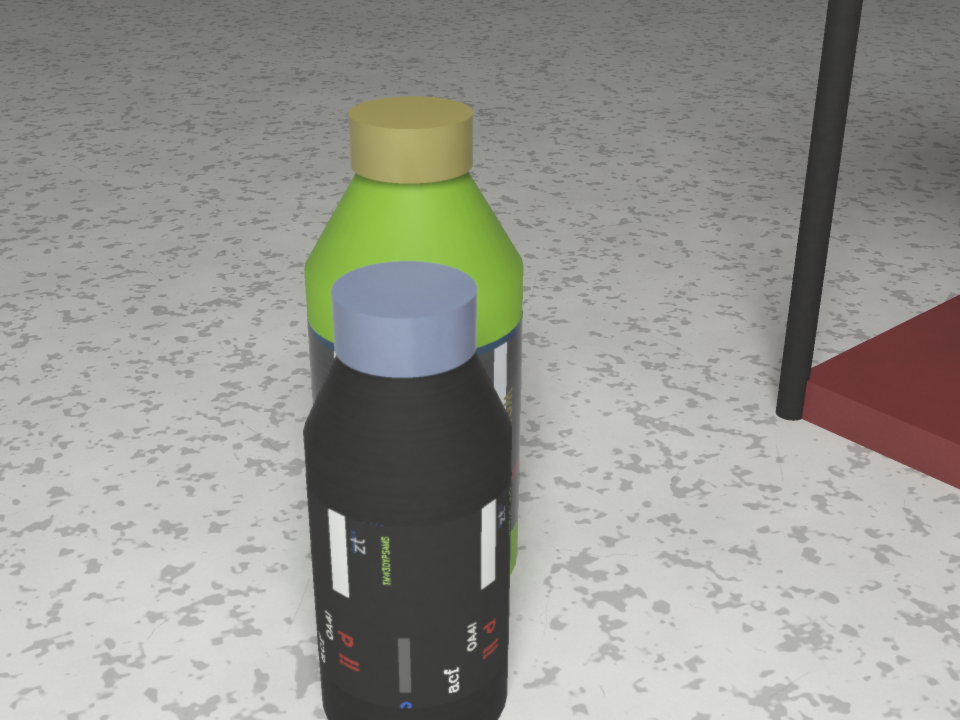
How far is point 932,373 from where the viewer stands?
1.375ft

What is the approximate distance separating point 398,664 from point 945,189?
0.486 meters

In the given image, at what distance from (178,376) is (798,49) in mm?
663

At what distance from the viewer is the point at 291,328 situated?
0.485 m

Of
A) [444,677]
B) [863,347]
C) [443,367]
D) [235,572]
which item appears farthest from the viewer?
[863,347]

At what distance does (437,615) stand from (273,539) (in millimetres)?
107

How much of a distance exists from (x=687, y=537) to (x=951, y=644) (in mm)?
77

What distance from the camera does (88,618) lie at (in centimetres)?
32.2

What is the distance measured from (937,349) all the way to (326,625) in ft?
0.869

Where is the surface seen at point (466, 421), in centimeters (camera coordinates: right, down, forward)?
(-0.3, 1.3, 24.9)

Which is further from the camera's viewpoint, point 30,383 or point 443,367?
point 30,383

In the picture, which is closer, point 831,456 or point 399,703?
point 399,703

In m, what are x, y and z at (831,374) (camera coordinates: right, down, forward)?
(0.121, 0.005, 0.418)

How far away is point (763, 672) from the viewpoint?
0.304 metres

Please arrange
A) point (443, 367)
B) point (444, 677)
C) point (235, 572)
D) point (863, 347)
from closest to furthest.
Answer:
point (443, 367) < point (444, 677) < point (235, 572) < point (863, 347)

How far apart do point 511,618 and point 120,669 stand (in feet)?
0.330

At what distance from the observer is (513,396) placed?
1.031 feet

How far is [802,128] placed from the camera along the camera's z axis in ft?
2.449

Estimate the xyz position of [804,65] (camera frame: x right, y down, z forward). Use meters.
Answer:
(0.240, -0.218, 0.897)

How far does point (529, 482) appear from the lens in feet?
1.257

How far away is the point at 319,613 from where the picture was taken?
27.5 cm

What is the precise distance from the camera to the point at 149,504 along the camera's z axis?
0.371 metres
